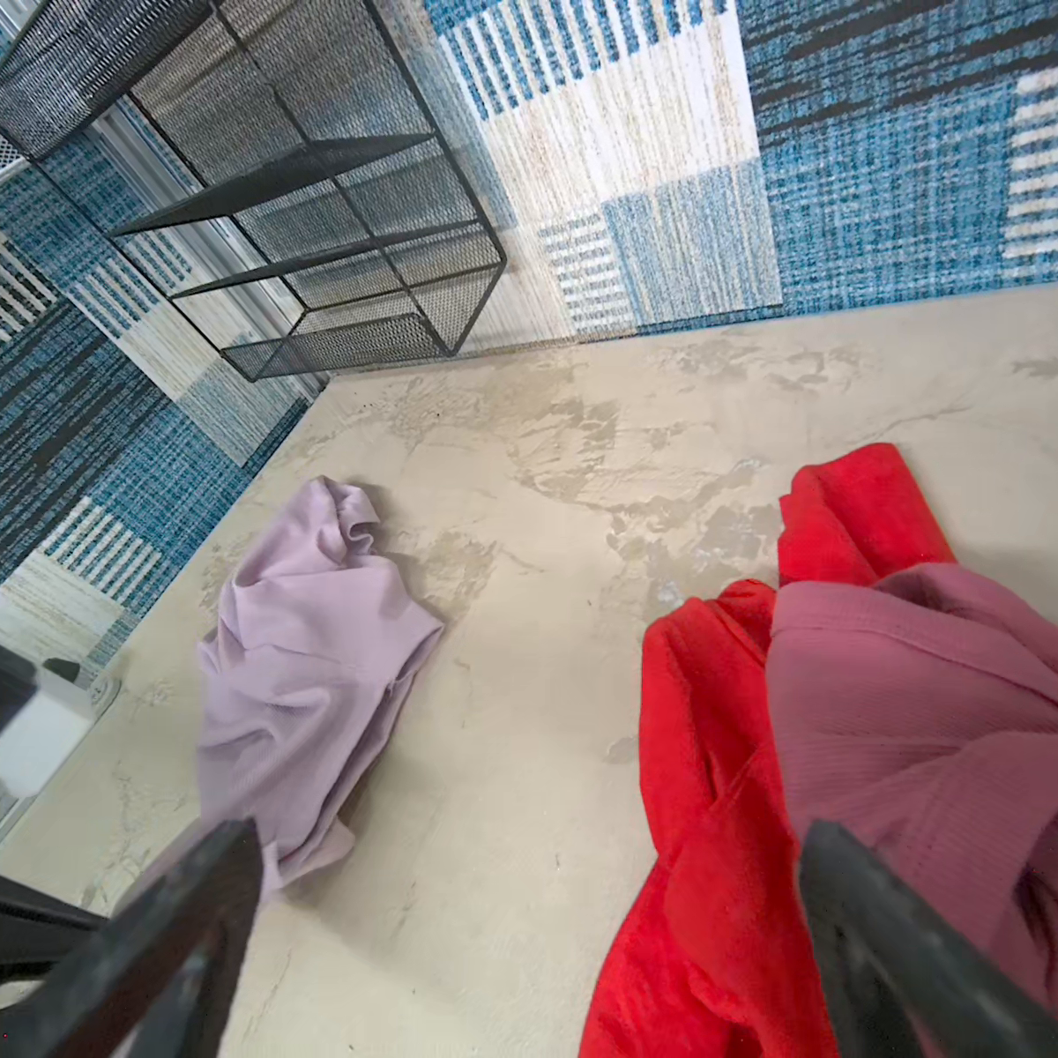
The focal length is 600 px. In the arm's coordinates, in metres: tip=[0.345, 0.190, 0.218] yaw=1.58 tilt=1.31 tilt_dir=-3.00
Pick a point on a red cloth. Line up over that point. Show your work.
Red cloth: pixel (718, 949)
Where the gripper would land: (727, 1019)
Gap right in the picture: about 0.008 m
Gap up in the picture: about 0.010 m
Picture right, in the arm's axes = (cos(yaw), sin(yaw)) = (cos(1.58), sin(1.58)) = (-0.009, 1.000)
Picture up, in the arm's axes = (-sin(yaw), cos(yaw)) = (-1.000, -0.009)
Move = gap right * picture right + gap up * picture up = 0.008 * (-0.009, 1.000) + 0.010 * (-1.000, -0.009) = (-0.010, 0.008) m
New position = tip + move = (0.345, 0.190) + (-0.010, 0.008) = (0.335, 0.198) m
Length of the move = sqrt((-0.010)^2 + 0.008^2) = 0.013 m
Lined up to begin with (within 0.02 m)? 0.013 < 0.02, so yes
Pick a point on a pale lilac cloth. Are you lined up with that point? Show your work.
Pale lilac cloth: pixel (318, 644)
Where the gripper would land: (727, 1019)
Gap right in the picture: about -0.275 m
Gap up in the picture: about 0.249 m
Picture right, in the arm's axes = (cos(yaw), sin(yaw)) = (cos(1.58), sin(1.58)) = (-0.009, 1.000)
Picture up, in the arm's axes = (-sin(yaw), cos(yaw)) = (-1.000, -0.009)
Move = gap right * picture right + gap up * picture up = -0.275 * (-0.009, 1.000) + 0.249 * (-1.000, -0.009) = (-0.247, -0.277) m
New position = tip + move = (0.345, 0.190) + (-0.247, -0.277) = (0.098, -0.087) m
Length of the move = sqrt((-0.247)^2 + (-0.277)^2) = 0.371 m
Lined up (within 0.02 m)? 0.371 >= 0.02, so no
